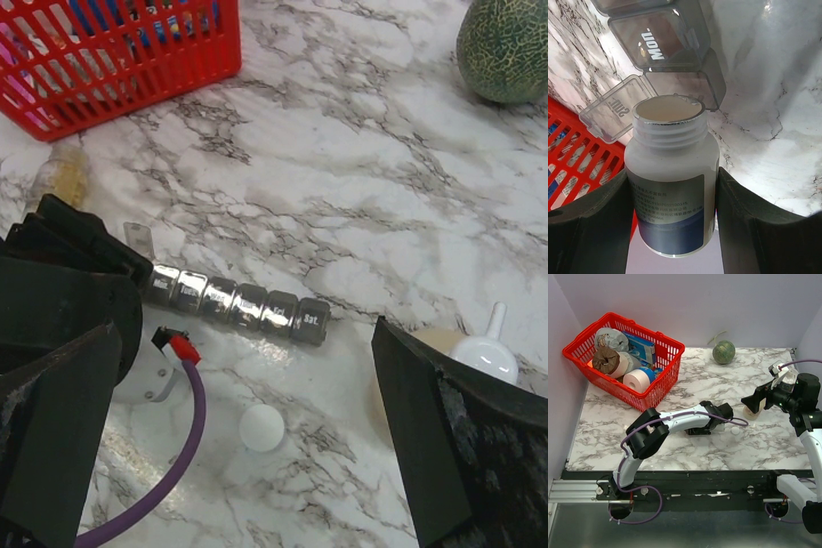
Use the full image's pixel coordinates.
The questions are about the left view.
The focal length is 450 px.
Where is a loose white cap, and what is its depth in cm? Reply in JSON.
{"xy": [261, 426], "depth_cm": 38.0}
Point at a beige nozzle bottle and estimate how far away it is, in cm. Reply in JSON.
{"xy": [489, 356], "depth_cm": 19.8}
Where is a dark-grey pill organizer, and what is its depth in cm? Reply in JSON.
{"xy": [238, 302], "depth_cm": 40.1}
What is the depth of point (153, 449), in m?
0.388
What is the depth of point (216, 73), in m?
0.508
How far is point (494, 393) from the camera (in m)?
0.086
